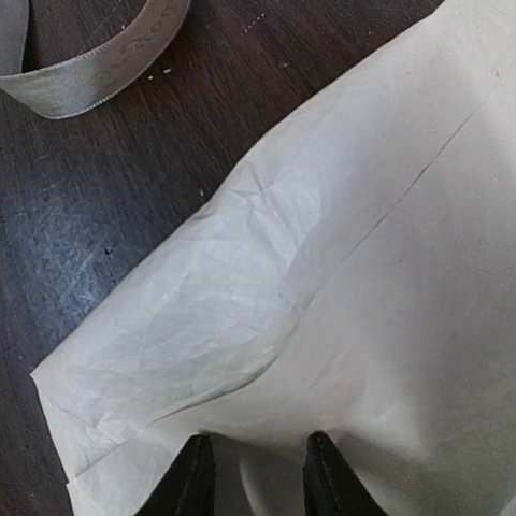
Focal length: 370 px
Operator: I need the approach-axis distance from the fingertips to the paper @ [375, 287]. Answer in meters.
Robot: 0.011 meters
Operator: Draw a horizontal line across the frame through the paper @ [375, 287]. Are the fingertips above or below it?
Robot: below
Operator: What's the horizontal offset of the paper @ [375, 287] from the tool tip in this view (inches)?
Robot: 1.1 inches to the right
